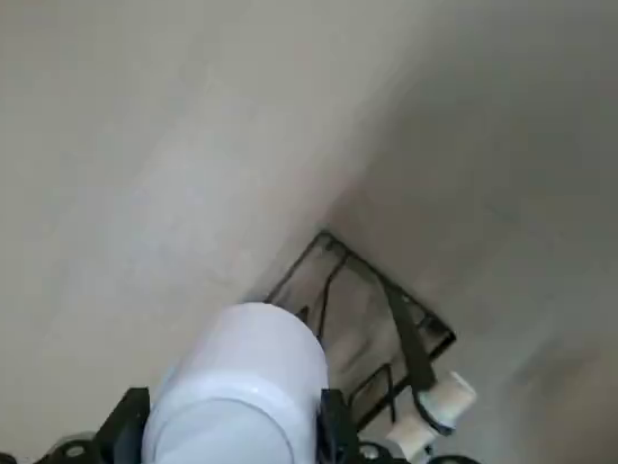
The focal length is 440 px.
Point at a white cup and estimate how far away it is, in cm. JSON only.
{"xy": [229, 439], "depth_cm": 13.3}
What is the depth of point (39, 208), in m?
0.363
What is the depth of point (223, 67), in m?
0.316
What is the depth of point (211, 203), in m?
0.343
